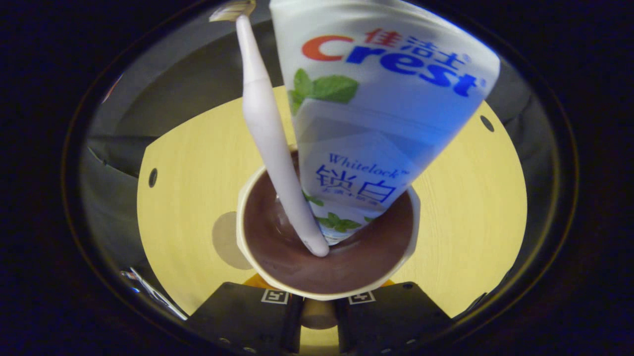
Tell me whether the surface at (183,153) is closer to the camera than the surface at (189,220).
A. No
B. Yes
A
How far away does the round grey coaster near (225,242) sit from the point where this was shot?
A. 36.5 cm
B. 8.6 cm
C. 17.7 cm
D. 4.2 cm
C
am i right that the surface at (430,262) is further from camera than the surface at (220,163)
A. Yes
B. No
B
Tell me the distance between the surface at (201,183) and the round grey coaster near (225,242).
A. 35.7 cm
B. 63.9 cm
C. 20.0 cm
D. 11.2 cm
D
What is the true 3D distance from the surface at (430,262) to the surface at (220,163)?
A. 68.9 cm
B. 17.2 cm
C. 34.5 cm
D. 137.7 cm
C
